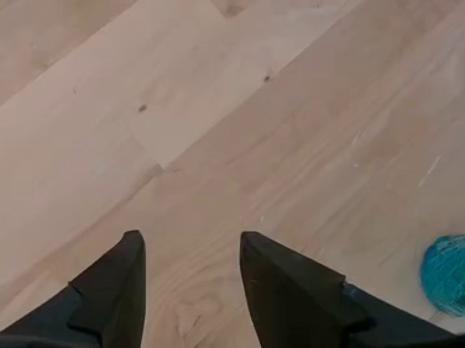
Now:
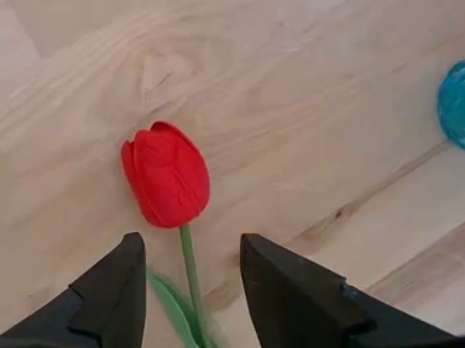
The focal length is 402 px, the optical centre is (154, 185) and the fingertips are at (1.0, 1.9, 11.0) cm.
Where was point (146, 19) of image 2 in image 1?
[174, 277]
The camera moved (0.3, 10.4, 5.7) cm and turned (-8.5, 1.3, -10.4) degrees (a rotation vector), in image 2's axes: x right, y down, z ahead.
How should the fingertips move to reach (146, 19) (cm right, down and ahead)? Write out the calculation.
Same point in image 1: (174, 277)
Lens distortion: small
Without the rotation = (174, 277) rotated by (8.5, -1.3, 10.4) degrees = (153, 217)
Shift in y = 217 - 19 = 198 px
Pixels from centre = 217 - 185 = 32 px
Depth = (focal length · move down - pixels from centre · move ahead) / shift = (402 · 10.4 - 32 · 5.7) / 198 = (4180.8 - 182.4) / 198 = 3998.4 / 198 = 20.2 cm
Right of the camera ≈ -0.4 cm
Down from the camera ≈ -8.5 cm
From the fingertips = (right, down, depth) - fingertips = (-0.4, -8.5, 20.2) - (1.0, 1.9, 11.0) = (-1.4, -10.4, 9.2) cm
Would closing now pinch that exact spot? no
